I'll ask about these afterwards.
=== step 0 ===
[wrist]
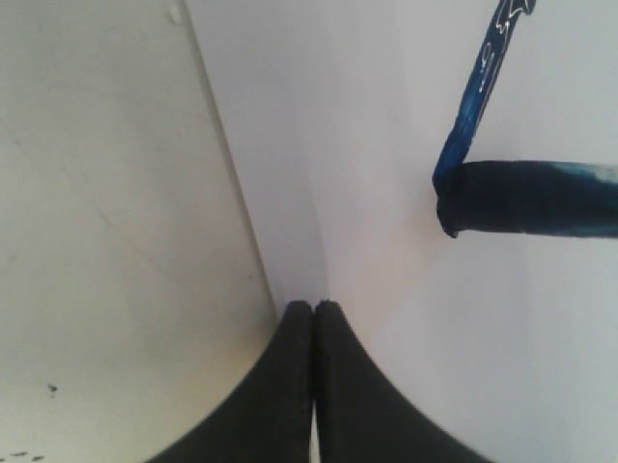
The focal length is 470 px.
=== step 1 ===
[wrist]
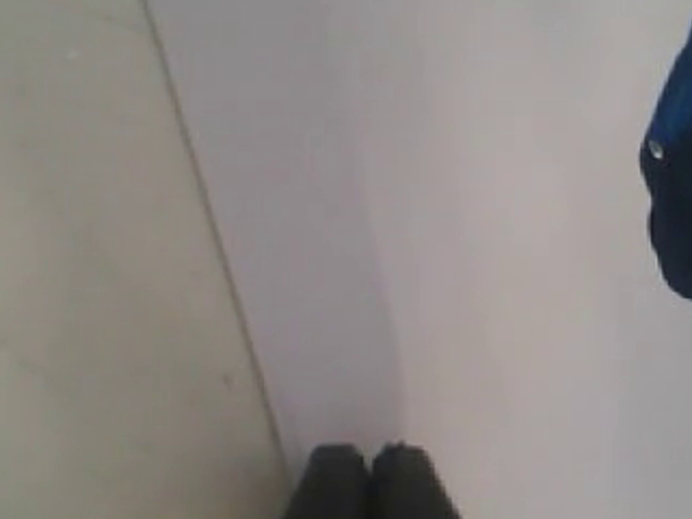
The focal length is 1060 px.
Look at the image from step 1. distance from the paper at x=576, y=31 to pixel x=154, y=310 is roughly 6 centimetres
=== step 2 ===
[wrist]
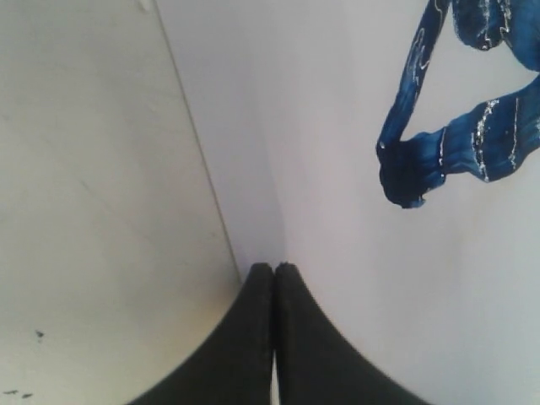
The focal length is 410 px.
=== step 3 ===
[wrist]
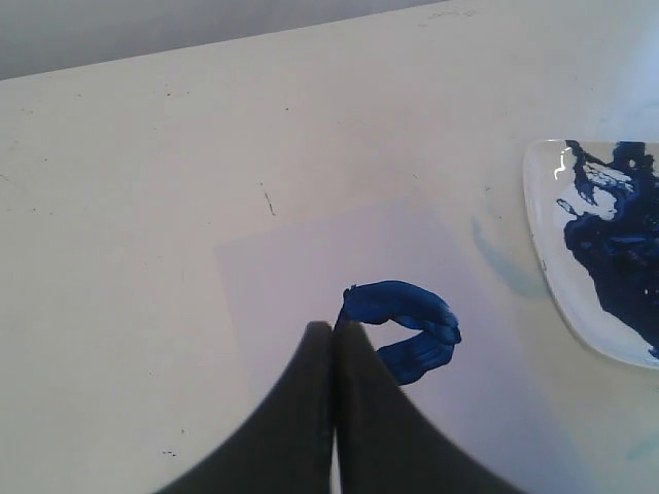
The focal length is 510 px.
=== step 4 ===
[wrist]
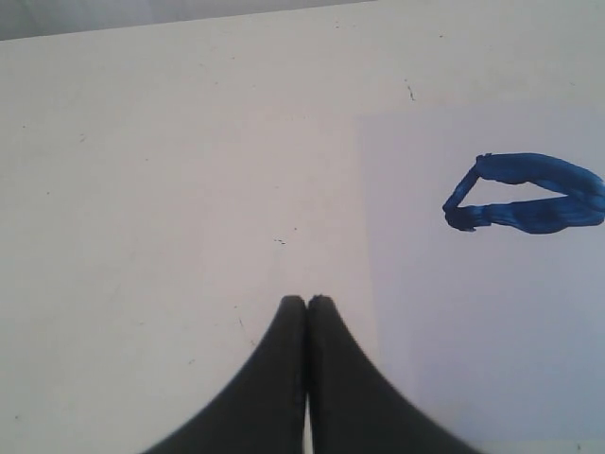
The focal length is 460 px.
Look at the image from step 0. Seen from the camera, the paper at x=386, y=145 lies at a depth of 13 centimetres.
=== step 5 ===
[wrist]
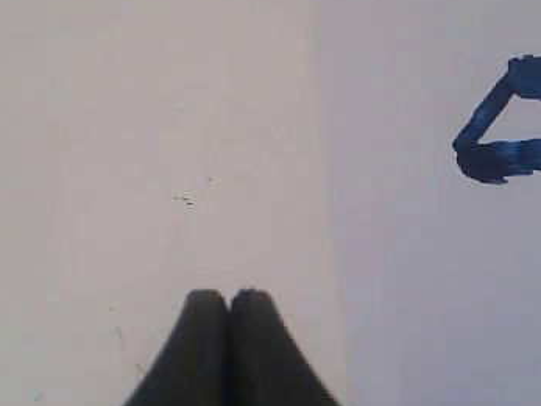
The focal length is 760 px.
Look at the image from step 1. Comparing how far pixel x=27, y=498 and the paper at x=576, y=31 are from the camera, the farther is the paper at x=576, y=31.
